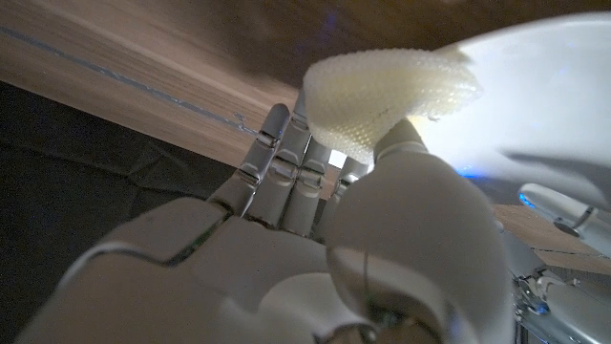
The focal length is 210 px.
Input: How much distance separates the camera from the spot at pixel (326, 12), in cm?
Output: Somewhere near 8.2 centimeters.
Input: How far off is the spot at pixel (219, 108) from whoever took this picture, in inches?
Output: Roughly 6.4 inches from the viewpoint.
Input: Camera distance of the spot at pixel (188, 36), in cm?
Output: About 10.7 centimeters.
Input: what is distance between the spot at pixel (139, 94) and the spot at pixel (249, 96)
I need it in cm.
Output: Approximately 10.2 centimeters.
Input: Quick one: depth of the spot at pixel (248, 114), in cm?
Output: That's 16.0 centimeters.
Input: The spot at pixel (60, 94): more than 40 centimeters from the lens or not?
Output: No.
